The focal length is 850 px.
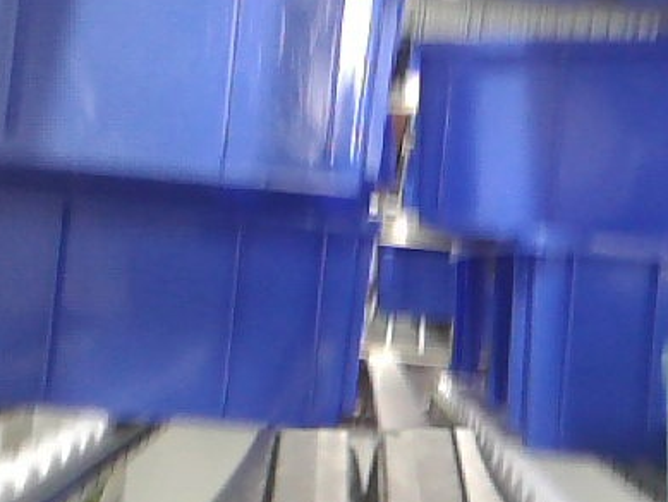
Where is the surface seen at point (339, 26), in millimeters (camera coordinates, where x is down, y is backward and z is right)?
(-140, -530, 3)

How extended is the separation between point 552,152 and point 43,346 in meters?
0.439

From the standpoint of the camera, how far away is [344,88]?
0.535m

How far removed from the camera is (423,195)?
84.2cm

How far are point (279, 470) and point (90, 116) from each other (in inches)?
18.33

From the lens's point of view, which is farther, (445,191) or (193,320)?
(445,191)

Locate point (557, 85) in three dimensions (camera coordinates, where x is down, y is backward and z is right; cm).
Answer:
(-14.3, -73.2, 19.3)

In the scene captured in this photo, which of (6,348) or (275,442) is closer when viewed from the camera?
(275,442)

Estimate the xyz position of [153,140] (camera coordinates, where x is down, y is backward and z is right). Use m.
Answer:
(-0.069, -0.535, -0.113)

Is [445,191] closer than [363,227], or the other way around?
[363,227]

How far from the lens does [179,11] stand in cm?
52.5

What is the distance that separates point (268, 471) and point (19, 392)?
1.876 ft

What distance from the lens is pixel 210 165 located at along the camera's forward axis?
0.536 meters

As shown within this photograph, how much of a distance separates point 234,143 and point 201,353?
6.72 inches

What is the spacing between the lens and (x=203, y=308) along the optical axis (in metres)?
0.617

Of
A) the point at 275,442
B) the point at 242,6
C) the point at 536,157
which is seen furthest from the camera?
the point at 536,157

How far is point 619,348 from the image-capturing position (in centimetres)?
63.0

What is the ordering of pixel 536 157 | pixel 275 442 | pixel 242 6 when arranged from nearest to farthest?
pixel 275 442, pixel 242 6, pixel 536 157

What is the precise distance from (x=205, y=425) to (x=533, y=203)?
0.325 m

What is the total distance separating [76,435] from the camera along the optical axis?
0.649m

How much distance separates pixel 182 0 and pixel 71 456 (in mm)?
324

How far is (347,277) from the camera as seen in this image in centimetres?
62.4

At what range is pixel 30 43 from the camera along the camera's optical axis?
530mm
